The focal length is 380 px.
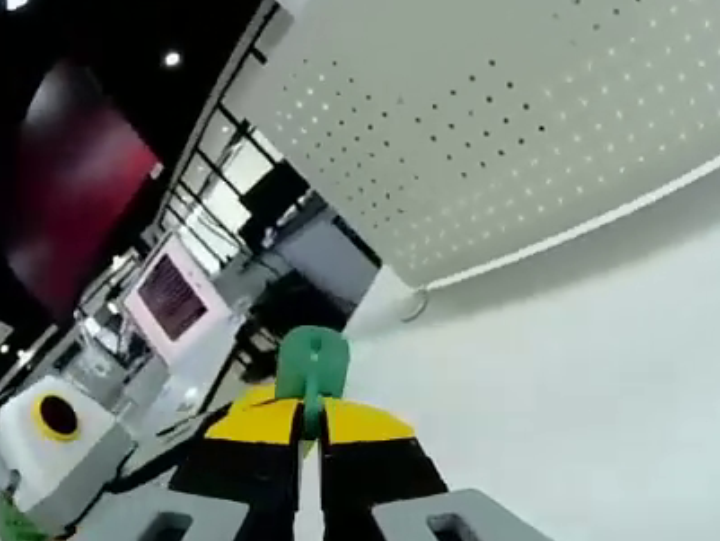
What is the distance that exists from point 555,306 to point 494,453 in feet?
0.499

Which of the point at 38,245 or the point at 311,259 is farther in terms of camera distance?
the point at 311,259

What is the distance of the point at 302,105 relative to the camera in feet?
1.376

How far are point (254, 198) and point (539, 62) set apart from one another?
2.805 metres

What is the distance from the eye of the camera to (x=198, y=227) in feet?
19.425

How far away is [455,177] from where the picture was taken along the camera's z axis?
40.2 cm

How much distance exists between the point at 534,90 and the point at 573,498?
0.327 meters

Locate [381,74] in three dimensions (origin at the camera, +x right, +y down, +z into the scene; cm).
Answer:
(2.7, -19.7, 35.0)

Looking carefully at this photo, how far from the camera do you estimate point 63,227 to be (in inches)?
24.41

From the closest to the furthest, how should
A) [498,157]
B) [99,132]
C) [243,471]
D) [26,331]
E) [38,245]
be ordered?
[243,471] < [498,157] < [99,132] < [38,245] < [26,331]

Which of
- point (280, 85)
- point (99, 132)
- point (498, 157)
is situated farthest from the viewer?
point (99, 132)

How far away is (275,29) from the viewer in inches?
128.05

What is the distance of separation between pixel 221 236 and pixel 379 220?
5793 millimetres

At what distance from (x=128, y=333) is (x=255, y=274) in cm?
331.7

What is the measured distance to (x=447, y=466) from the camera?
0.951 feet

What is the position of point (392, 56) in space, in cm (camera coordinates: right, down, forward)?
(3.7, -20.8, 33.0)

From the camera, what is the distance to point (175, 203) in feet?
19.483

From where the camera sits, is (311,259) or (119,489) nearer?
(119,489)

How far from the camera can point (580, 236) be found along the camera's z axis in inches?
14.57

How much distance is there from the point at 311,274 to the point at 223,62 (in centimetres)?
294.9

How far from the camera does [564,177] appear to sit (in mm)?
339

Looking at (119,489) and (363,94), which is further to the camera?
(363,94)

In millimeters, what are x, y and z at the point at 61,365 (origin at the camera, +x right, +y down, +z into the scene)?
(-4883, 1812, 4805)
